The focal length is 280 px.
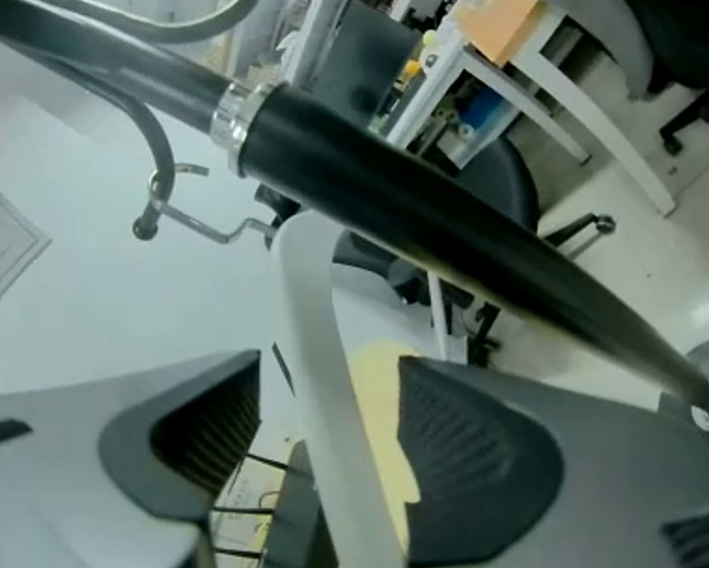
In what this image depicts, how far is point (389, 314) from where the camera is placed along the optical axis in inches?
43.47

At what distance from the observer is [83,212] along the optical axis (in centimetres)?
67.2

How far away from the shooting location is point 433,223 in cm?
12.6

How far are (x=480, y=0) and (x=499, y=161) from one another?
1.734 feet

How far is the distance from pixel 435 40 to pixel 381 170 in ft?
4.611

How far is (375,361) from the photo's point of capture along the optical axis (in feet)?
1.687

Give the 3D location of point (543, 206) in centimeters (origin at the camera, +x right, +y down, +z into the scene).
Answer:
(91.0, -32.5, 118.9)

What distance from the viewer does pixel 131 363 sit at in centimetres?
62.6

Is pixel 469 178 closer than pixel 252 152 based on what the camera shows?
No

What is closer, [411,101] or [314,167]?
[314,167]

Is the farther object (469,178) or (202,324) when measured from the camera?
(469,178)

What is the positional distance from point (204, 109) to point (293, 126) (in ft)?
0.161

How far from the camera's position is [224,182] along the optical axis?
1.073 m

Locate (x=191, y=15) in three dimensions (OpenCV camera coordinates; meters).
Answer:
(-1.474, -2.331, 1.549)

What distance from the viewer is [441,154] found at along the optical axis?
1.042m

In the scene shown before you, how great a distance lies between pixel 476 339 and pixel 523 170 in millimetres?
688

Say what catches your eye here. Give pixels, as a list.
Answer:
- clothes hanger (299, 296)

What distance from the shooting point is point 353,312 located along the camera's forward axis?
103.1 cm
